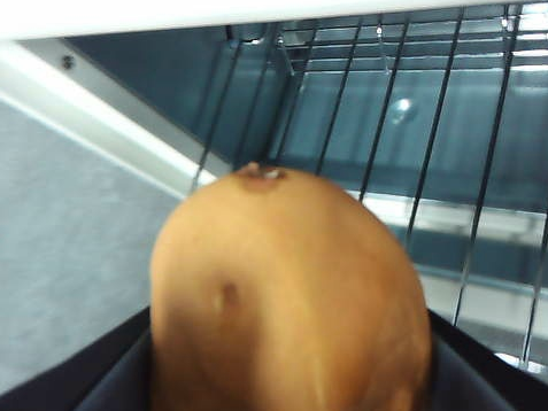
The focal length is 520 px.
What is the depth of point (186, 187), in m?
0.28
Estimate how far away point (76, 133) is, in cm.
22.8
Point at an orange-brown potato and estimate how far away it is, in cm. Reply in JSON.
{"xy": [291, 333], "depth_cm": 8.5}
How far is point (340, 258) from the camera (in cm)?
9.1
